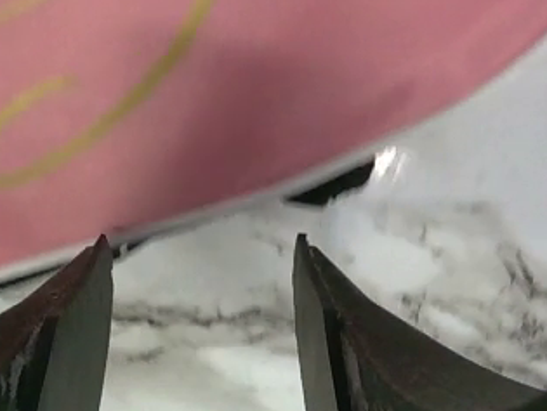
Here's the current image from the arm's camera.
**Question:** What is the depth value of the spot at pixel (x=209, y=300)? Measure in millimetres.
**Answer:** About 193 mm

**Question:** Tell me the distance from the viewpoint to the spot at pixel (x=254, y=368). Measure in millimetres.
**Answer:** About 206 mm

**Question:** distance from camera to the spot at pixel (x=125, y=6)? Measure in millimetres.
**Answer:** About 120 mm

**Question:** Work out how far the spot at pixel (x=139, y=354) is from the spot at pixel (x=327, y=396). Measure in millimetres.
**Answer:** About 110 mm

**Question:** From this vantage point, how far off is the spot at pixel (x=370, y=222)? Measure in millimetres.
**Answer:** About 181 mm

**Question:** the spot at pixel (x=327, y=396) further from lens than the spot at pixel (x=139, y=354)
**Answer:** No

